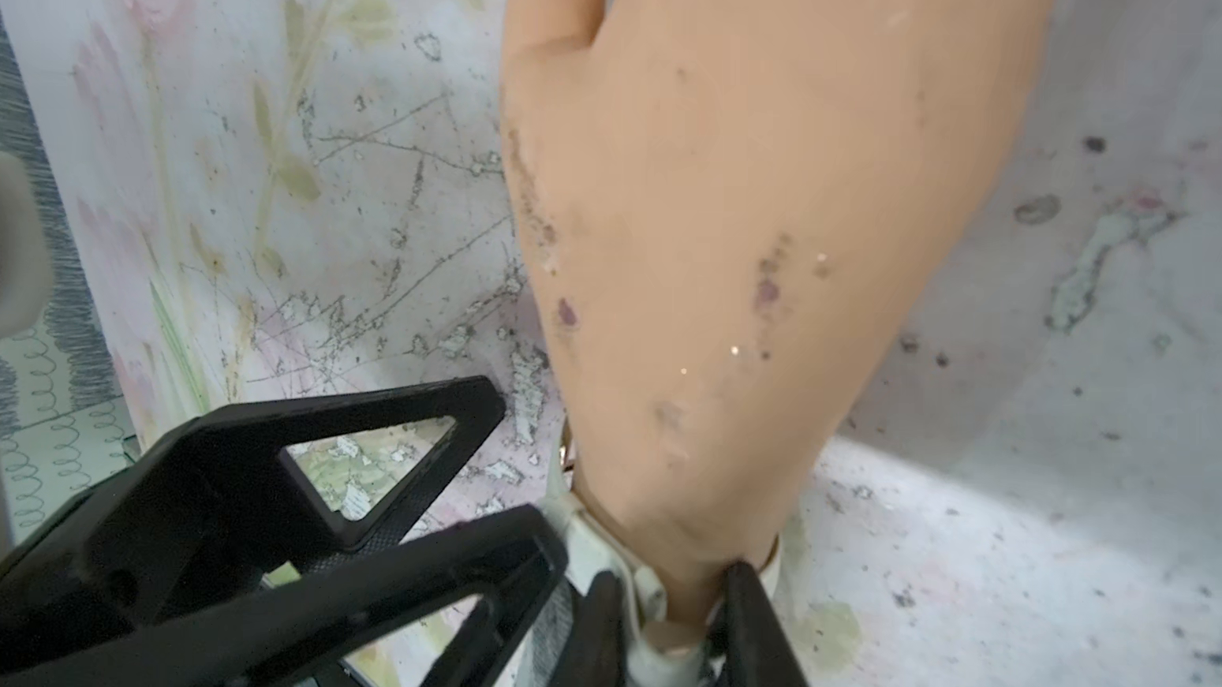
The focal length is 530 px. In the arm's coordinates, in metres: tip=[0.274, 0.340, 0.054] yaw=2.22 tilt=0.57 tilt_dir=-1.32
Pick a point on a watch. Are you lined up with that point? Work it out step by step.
Watch: at (652, 661)
Where the gripper would land: (668, 598)
Error right in the picture ~ 0.002 m
Error up in the picture ~ -0.004 m
Picture right, in the arm's axes = (cos(yaw), sin(yaw)) = (cos(2.22), sin(2.22)) = (-0.605, 0.797)
Picture up, in the arm's axes = (-sin(yaw), cos(yaw)) = (-0.797, -0.605)
Move = error right * picture right + error up * picture up = 0.002 * (-0.605, 0.797) + (-0.004) * (-0.797, -0.605) = (0.002, 0.004) m
Target = tip + move = (0.274, 0.340) + (0.002, 0.004) = (0.276, 0.344) m
Length of the move = sqrt(0.002**2 + 0.004**2) = 0.004 m
Lined up (within 0.02 m)? 0.004 < 0.02, so yes
